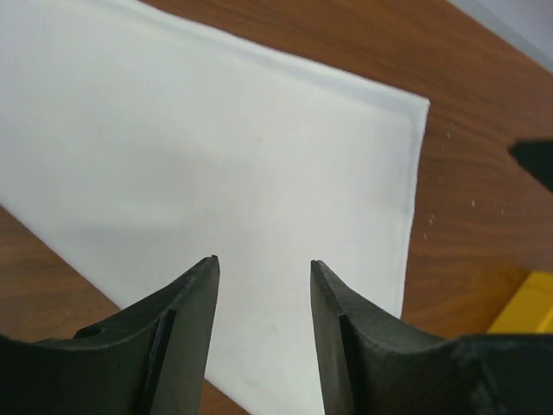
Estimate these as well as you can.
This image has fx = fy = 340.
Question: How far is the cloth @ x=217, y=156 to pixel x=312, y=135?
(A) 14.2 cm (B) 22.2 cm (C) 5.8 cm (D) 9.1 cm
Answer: (D) 9.1 cm

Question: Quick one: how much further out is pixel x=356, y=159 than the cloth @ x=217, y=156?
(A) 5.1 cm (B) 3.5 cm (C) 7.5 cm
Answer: (C) 7.5 cm

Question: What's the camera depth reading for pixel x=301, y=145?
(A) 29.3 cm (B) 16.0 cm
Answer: (A) 29.3 cm

